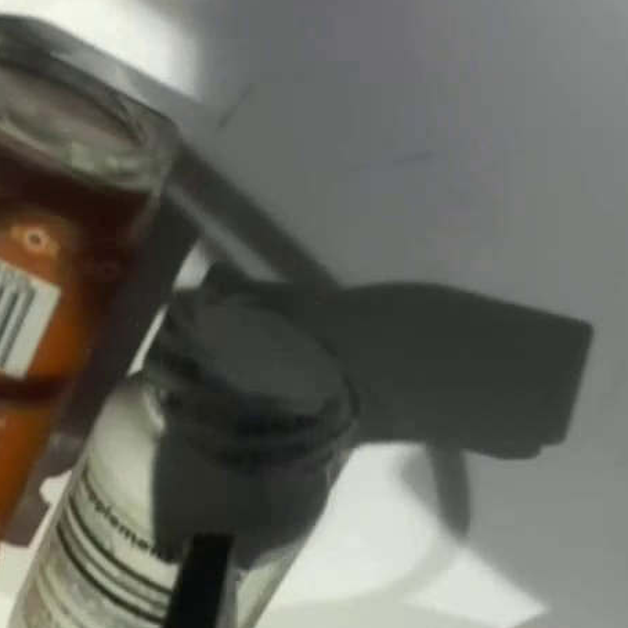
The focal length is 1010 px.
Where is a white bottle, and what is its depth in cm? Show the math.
Location: (220, 437)
Opposite edges: (78, 467), (285, 571)
Apparent size = √((285 - 78)² + (571 - 467)²) = 232 px
True size ≈ 4.2 cm
Distance from the camera = focal length · true size / apparent size = 1010 · 4.2 / 232 = 18.3 cm
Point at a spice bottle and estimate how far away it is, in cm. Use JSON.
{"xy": [11, 158], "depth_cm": 14.6}
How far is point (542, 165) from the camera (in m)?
0.190
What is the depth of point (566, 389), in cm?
21.6
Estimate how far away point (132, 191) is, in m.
0.152
